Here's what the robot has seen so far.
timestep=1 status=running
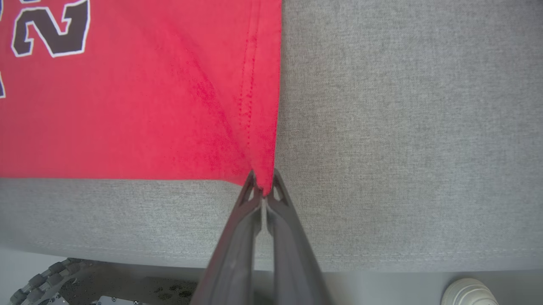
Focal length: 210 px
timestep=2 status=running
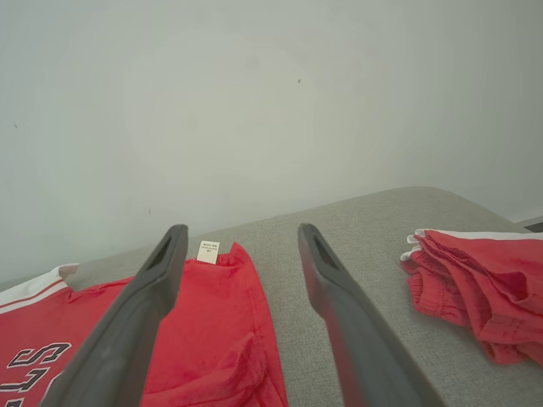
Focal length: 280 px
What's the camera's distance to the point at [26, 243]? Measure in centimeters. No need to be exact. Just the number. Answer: 58
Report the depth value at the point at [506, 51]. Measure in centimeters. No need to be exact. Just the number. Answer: 58
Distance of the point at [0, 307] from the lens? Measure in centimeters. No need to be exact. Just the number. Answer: 31
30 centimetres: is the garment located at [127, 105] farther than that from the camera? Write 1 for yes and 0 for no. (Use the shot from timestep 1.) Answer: 0
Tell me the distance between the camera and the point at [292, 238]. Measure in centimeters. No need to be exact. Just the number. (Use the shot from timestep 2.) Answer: 39
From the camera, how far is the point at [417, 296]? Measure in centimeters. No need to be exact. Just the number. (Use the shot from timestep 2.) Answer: 25
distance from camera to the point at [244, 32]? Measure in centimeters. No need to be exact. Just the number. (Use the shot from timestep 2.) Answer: 49
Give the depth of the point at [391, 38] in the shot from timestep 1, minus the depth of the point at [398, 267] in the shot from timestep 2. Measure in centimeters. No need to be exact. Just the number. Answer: -19
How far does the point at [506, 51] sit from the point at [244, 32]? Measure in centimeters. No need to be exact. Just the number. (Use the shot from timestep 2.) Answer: 54
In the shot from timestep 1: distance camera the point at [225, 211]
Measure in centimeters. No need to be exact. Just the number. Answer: 14
